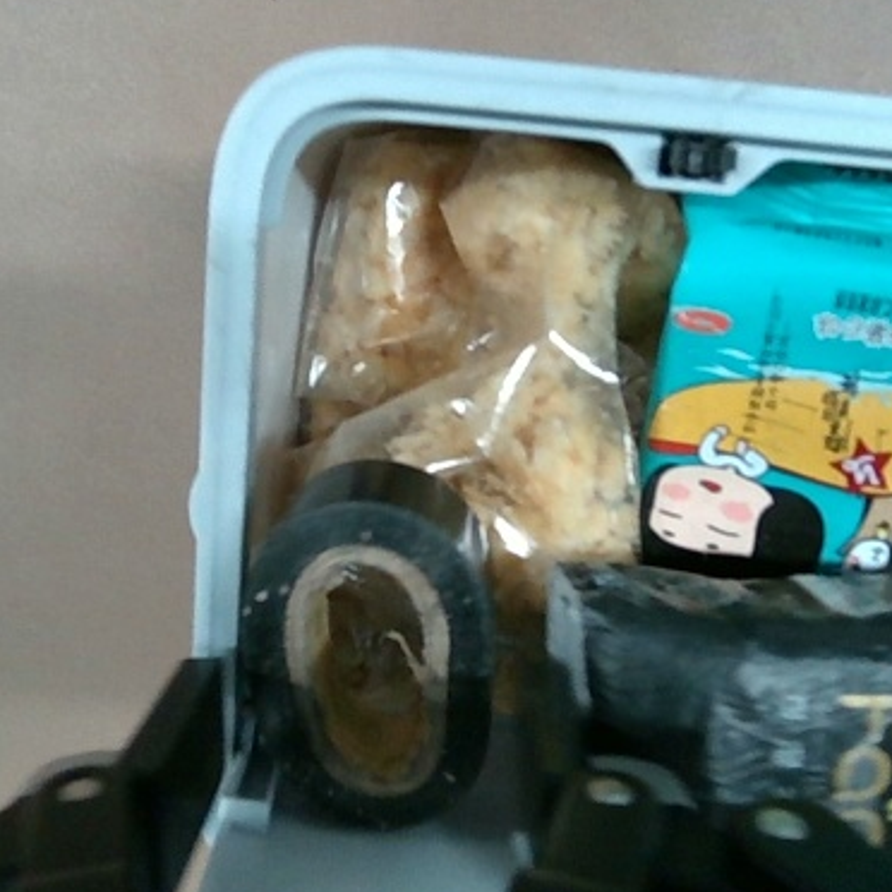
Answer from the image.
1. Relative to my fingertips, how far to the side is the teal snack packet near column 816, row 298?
It comes to 7.6 centimetres to the right.
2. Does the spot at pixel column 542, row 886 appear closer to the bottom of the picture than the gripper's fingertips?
Yes.
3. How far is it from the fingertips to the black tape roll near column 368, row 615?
3.1 centimetres in a straight line.
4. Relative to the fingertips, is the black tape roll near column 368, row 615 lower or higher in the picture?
In the picture, the black tape roll near column 368, row 615 appears higher than the fingertips.
